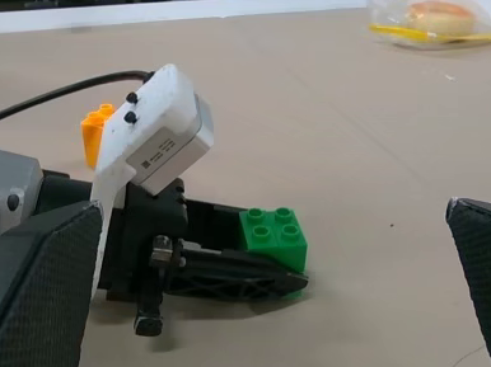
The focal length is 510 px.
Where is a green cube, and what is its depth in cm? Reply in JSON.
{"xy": [272, 234], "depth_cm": 26.7}
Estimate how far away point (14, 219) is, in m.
0.213
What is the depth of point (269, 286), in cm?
26.1
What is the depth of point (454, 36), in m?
0.678
